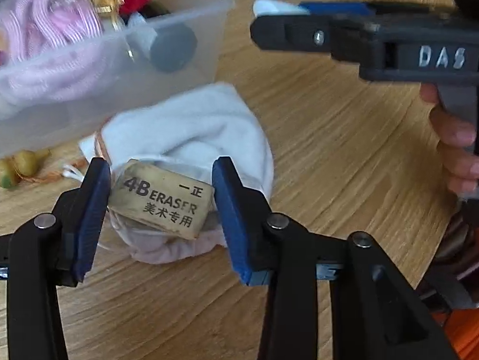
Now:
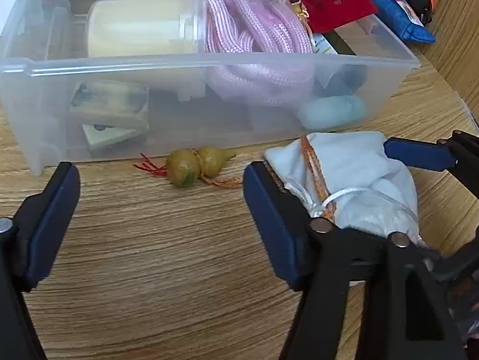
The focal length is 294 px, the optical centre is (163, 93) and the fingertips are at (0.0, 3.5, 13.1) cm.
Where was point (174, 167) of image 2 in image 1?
out of view
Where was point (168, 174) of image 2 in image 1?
out of view
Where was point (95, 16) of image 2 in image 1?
out of view
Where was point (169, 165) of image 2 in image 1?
out of view
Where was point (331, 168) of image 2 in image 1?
[115, 147]
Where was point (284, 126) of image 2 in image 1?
[97, 114]
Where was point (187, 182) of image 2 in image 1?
[8, 185]
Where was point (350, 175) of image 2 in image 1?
[131, 150]
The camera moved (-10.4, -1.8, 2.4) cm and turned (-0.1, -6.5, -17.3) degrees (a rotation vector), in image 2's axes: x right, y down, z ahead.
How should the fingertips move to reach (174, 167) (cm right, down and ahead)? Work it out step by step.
Match in image 1: out of view, so can't triangulate
Estimated depth: about 14.7 cm
Right of the camera = (x - centre x) * depth / focal length = (174 - 163) * 14.7 / 294 = 0.5 cm
Down from the camera = (y - centre y) * depth / focal length = (167 - 93) * 14.7 / 294 = 3.7 cm
From the fingertips = (right, down, depth) - fingertips = (0.5, 3.7, 14.7) - (0.0, 3.5, 13.1) = (0.5, 0.2, 1.6) cm
Between the fingers? maybe
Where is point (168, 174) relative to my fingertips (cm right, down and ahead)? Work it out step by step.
Match in image 1: out of view, so can't triangulate
Estimated depth: about 15.0 cm
Right of the camera = (x - centre x) * depth / focal length = (168 - 163) * 15.0 / 294 = 0.3 cm
Down from the camera = (y - centre y) * depth / focal length = (174 - 93) * 15.0 / 294 = 4.1 cm
From the fingertips = (right, down, depth) - fingertips = (0.3, 4.1, 15.0) - (0.0, 3.5, 13.1) = (0.3, 0.6, 1.9) cm
Between the fingers? no
